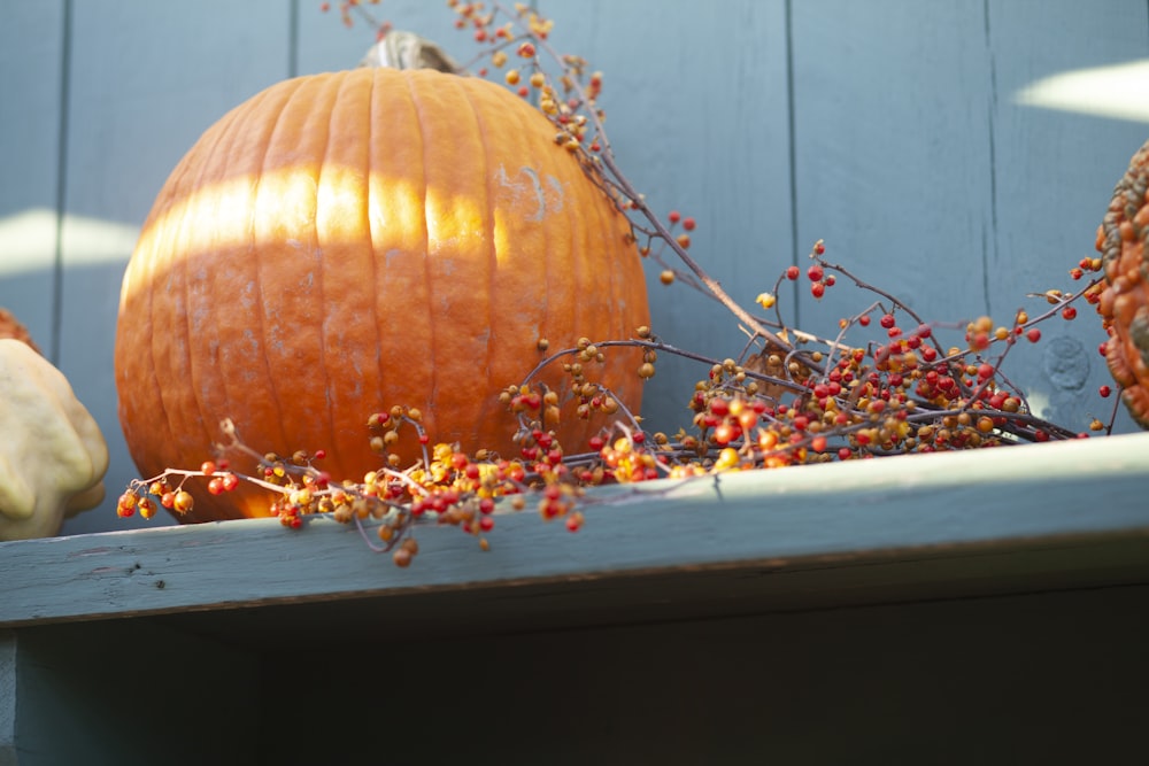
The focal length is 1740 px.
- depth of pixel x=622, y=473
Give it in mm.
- 794 mm.
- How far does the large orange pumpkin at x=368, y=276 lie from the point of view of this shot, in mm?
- 952 mm.
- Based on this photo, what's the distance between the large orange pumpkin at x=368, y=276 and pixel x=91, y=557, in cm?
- 21.0 cm.
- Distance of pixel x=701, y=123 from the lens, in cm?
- 115.5 cm.
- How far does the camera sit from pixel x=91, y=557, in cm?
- 87.7 cm.
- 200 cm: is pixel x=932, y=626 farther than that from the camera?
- No.
